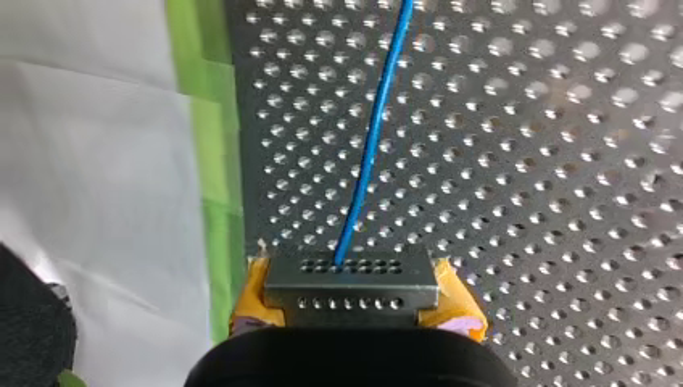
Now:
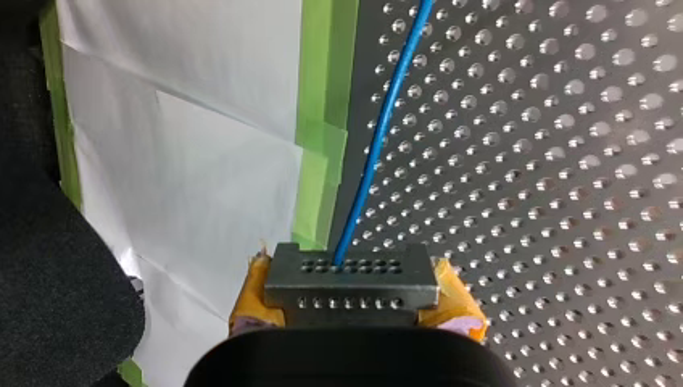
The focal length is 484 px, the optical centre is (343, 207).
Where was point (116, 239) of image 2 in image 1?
[24, 244]
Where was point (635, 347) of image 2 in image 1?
[585, 251]
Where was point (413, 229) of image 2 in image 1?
[328, 167]
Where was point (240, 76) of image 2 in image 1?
[102, 24]
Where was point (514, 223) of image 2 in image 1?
[434, 136]
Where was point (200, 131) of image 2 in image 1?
[75, 101]
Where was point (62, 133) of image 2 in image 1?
out of view
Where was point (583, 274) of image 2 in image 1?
[517, 180]
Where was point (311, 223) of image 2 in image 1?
[218, 182]
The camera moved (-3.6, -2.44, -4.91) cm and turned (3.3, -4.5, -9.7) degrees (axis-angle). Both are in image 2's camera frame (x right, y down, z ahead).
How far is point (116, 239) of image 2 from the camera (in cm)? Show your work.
Match in image 1: (24, 244)
Lens distortion: small
Corrected for the turn = (24, 244) rotated by (-3.3, 4.5, 9.7) degrees = (71, 221)
Parallax in x = 71 − 116 = -45 px
Pixels from centre = 71 − 343 = -272 px
Depth = (focal length × move right − pixels from centre × move ahead) ÷ parallax = (484 × (-3.6) − (-272) × (-4.91)) ÷ (-45) = (-1742.4 − 1335.52) ÷ (-45) = -3077.92 ÷ (-45) = 68.4 cm
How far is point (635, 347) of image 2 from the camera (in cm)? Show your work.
Match in image 1: (585, 251)
Lens distortion: small
Corrected for the turn = (585, 251) rotated by (-3.3, 4.5, 9.7) degrees = (623, 327)
Parallax in y = 327 − 347 = -20 px
Pixels from centre = 327 − 207 = 120 px
Depth = (focal length × move down − pixels from centre × move ahead) ÷ parallax = (484 × (-2.44) − 120 × (-4.91)) ÷ (-20) = (-1180.96 − (-589.2)) ÷ (-20) = -591.76 ÷ (-20) = 29.6 cm
